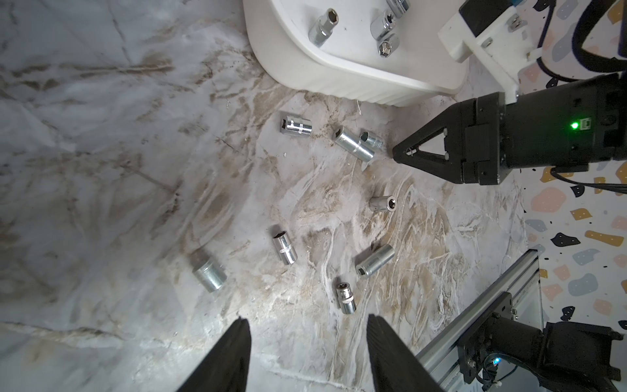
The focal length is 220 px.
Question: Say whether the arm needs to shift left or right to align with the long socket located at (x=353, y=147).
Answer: right

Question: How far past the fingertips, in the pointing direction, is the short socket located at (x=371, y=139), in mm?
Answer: approximately 183 mm

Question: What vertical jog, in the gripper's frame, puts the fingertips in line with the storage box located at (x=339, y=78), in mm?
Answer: 92 mm up

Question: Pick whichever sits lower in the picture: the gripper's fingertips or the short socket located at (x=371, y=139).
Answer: the gripper's fingertips

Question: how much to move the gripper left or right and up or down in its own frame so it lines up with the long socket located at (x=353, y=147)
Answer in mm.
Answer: 45 mm to the right, then 33 mm up

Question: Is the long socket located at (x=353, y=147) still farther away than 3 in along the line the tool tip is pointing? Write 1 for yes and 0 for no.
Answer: 1

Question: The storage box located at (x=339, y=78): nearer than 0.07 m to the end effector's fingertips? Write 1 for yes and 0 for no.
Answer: 0

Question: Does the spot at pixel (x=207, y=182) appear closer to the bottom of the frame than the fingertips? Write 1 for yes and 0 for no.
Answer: 0

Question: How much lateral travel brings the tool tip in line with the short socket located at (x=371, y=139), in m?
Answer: 0.068 m to the right

